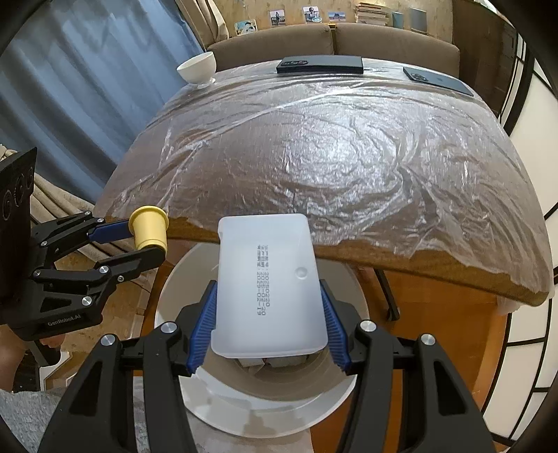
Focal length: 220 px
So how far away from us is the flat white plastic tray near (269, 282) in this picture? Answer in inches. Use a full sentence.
The flat white plastic tray near (269, 282) appears at a camera distance of 4.3 in.
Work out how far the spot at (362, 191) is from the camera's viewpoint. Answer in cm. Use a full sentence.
The range from the camera to the spot at (362, 191) is 16.1 cm.
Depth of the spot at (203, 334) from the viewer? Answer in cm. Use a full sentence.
Seen from the camera, the spot at (203, 334) lies at a depth of 8.0 cm.
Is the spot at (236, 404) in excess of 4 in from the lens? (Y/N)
Y
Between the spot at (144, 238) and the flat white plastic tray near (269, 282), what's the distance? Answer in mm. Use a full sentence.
From the spot at (144, 238) to the flat white plastic tray near (269, 282) it is 103 mm.
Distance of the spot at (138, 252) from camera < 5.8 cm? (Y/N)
N
